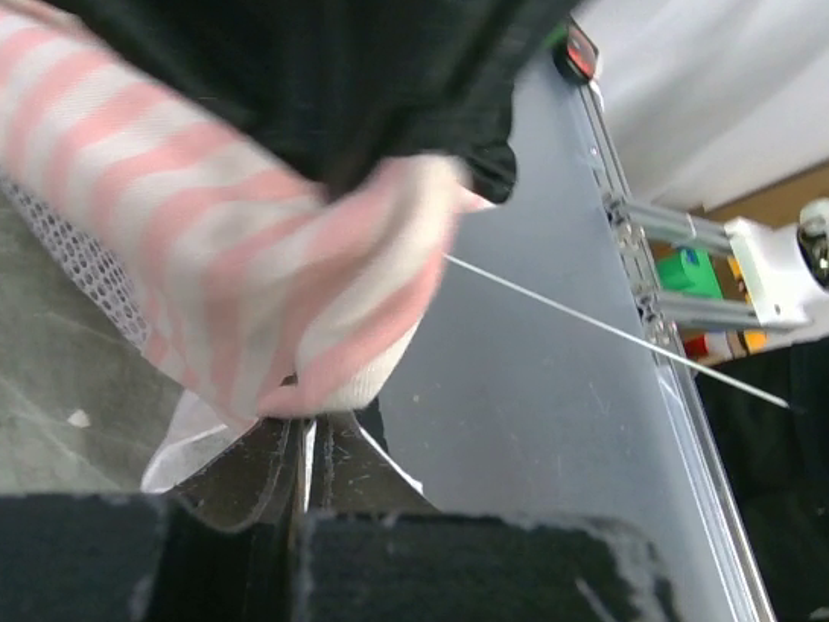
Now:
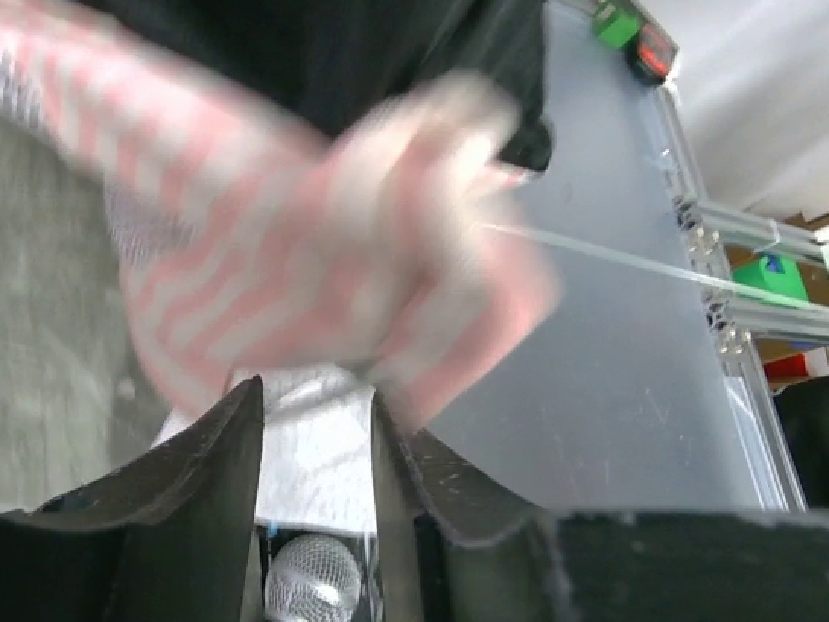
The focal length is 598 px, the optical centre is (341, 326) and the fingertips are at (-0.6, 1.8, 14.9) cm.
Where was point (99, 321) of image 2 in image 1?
[44, 346]
